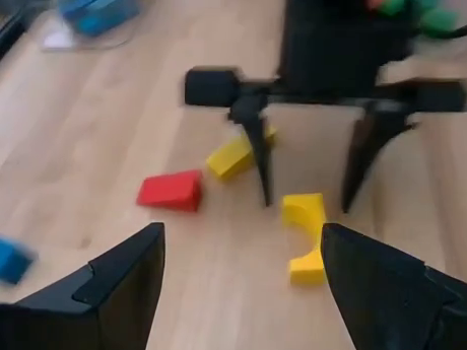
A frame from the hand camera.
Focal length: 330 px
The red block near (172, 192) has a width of thirty-one millimetres.
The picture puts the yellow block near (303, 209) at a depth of two hundred forty-eight millimetres.
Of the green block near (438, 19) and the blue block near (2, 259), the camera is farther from the green block.
